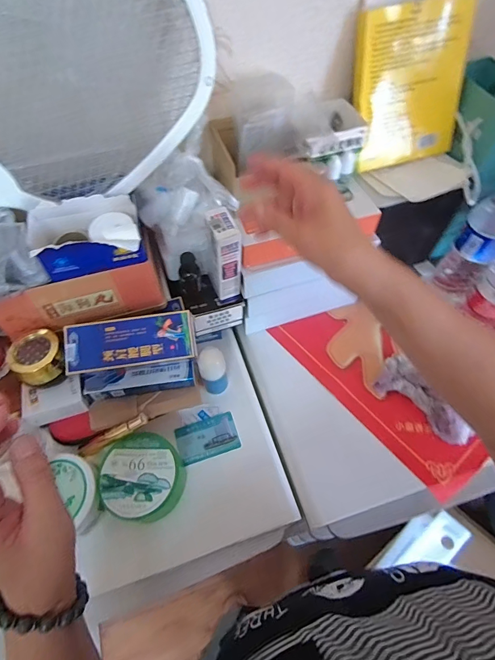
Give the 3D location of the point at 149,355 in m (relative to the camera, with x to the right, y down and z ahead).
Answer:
(-0.120, 0.030, 0.434)

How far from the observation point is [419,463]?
1.613ft

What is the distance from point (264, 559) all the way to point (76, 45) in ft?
4.773

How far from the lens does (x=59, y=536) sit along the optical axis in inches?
9.73

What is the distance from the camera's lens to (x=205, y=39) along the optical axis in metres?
0.340

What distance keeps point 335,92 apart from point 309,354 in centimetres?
36.8

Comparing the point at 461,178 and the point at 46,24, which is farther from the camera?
the point at 461,178

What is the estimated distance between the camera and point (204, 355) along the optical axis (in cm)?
47.7

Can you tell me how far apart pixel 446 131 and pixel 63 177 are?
0.511m

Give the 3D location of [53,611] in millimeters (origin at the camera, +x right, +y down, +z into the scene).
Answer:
(-133, 192, 249)

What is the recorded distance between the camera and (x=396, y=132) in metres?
0.499

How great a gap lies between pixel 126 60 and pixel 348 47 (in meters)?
0.271

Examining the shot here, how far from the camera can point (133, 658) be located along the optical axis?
1.161 m

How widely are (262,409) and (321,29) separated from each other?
0.493 meters

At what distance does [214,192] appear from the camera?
0.434 meters

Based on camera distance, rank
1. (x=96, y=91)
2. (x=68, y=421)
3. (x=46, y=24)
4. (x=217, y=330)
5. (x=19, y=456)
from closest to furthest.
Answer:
(x=19, y=456)
(x=46, y=24)
(x=96, y=91)
(x=68, y=421)
(x=217, y=330)

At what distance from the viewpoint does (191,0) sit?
31.8 cm

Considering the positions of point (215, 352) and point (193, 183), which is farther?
point (215, 352)

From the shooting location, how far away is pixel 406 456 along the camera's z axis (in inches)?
19.50

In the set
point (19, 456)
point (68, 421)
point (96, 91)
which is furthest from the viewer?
point (68, 421)

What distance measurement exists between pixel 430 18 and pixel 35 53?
0.427 m

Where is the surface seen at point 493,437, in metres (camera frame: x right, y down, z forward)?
(0.227, 0.099, 0.345)

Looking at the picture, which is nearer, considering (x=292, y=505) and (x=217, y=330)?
(x=292, y=505)
